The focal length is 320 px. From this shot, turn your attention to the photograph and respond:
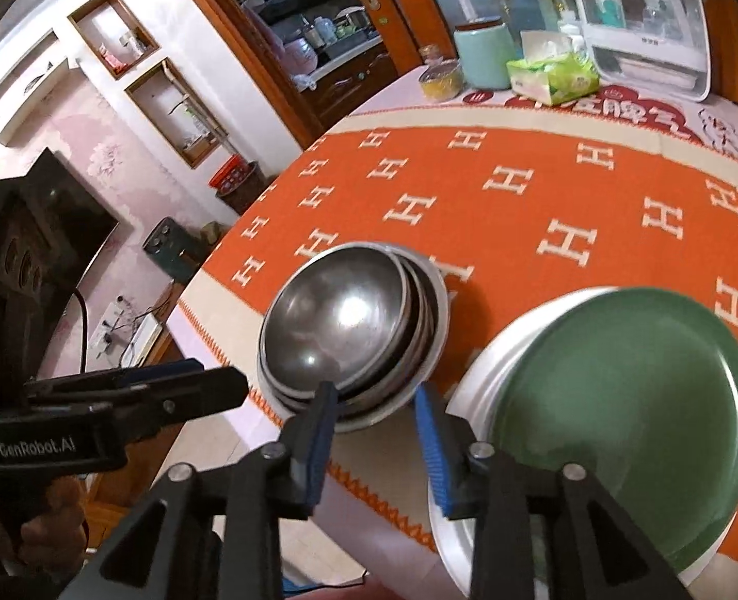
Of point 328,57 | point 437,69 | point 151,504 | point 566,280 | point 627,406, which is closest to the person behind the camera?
point 151,504

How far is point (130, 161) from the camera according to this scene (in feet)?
3.736

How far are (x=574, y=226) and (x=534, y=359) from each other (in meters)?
0.154

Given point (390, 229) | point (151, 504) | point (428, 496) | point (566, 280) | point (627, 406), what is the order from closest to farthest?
point (151, 504) → point (627, 406) → point (428, 496) → point (566, 280) → point (390, 229)

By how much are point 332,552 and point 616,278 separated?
1091mm

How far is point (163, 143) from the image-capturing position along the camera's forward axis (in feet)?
3.953

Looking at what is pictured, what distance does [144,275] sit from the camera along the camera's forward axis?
138.3 cm

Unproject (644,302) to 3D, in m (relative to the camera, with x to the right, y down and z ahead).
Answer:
(0.162, 0.000, 0.133)

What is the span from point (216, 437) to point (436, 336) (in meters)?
1.440

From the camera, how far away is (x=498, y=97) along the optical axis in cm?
42.6

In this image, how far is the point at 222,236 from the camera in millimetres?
1512

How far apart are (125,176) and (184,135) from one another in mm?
379

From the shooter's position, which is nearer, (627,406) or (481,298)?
(627,406)

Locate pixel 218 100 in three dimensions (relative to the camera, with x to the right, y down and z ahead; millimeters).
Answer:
(-809, -1069, 1295)

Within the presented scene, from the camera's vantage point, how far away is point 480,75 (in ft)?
1.406

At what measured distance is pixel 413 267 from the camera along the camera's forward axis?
21.3 centimetres

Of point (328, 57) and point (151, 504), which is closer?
point (151, 504)

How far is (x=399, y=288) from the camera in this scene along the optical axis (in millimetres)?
183

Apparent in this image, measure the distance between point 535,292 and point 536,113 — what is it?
324mm

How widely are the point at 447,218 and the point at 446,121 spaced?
0.241 m

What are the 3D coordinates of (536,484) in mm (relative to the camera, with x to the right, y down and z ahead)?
(45, 50, 66)

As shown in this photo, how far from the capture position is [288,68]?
1.153 meters

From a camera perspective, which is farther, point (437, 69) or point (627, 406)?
point (437, 69)
